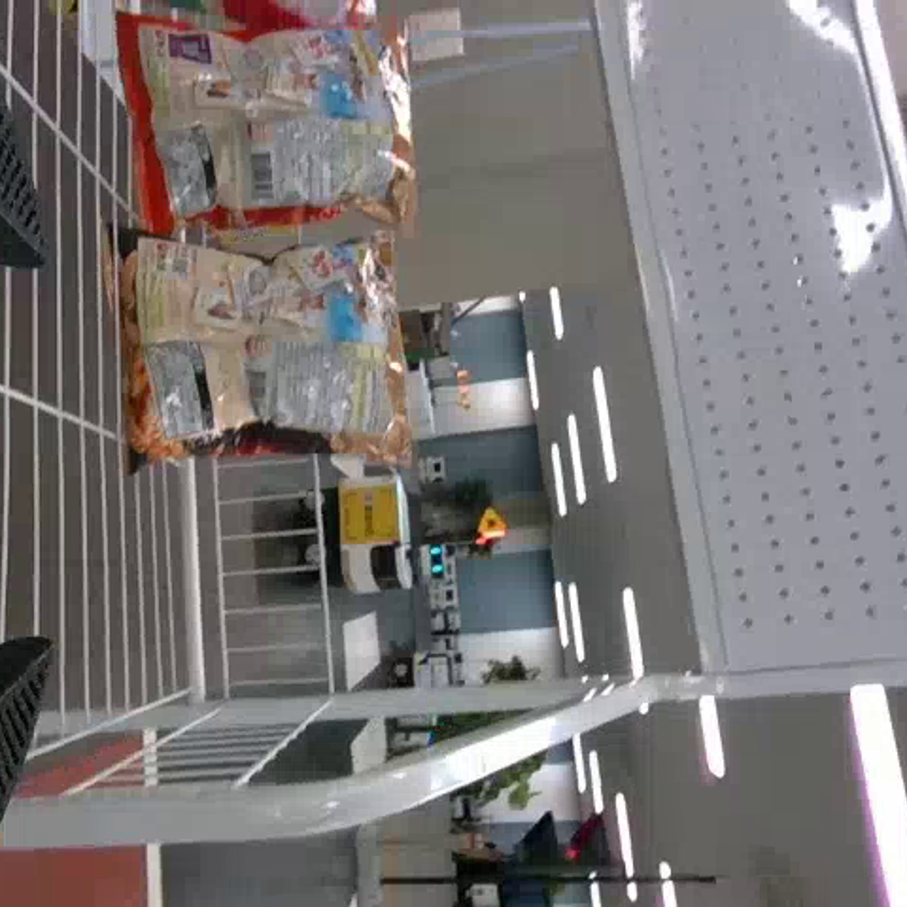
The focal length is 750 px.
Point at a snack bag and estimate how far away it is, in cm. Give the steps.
Pixel: (274, 127)
Edges: (137, 124), (408, 111)
Size in pixels = sqrt((408 - 137)^2 + (124 - 111)^2) = 271 px
Actual size: about 19.7 cm
Distance from the camera = focal length * actual size / size in pixels = 750 * 19.7 / 271 = 54.5 cm
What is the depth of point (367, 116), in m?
0.533
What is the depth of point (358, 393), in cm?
49.6
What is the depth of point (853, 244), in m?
0.510
